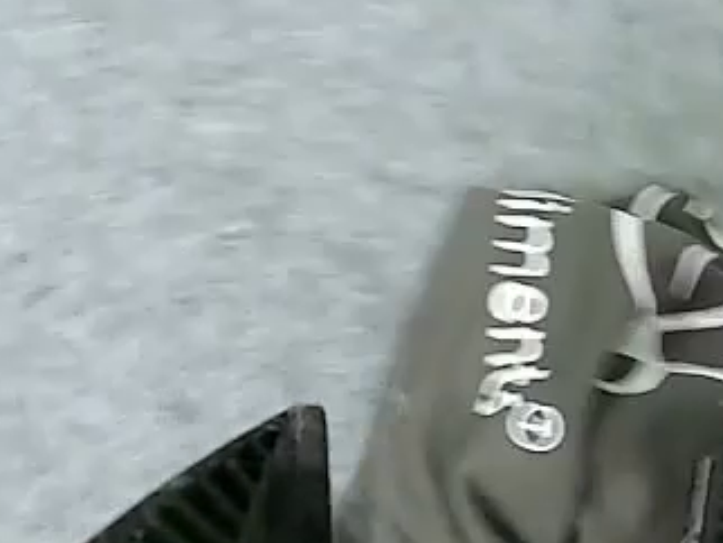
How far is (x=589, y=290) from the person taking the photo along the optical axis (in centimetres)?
27.4

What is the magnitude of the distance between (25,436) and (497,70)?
19.9 cm

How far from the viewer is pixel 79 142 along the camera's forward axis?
35.1cm

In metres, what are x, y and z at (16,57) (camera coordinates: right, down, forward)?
(-0.120, -0.075, 0.356)

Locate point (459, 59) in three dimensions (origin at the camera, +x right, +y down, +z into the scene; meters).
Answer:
(0.034, -0.073, 0.350)

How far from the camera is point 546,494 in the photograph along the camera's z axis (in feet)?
0.856

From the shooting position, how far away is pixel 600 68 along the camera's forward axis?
1.146 ft

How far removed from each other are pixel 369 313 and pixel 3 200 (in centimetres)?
13.1

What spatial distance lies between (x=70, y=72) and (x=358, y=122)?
101 millimetres

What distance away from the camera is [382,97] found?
349 mm

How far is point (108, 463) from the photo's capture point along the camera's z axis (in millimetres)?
330

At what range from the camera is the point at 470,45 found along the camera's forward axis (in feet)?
1.152

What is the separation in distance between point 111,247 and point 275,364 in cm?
6.9

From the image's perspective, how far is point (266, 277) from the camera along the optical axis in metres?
0.339

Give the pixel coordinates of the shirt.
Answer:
(618, 463)
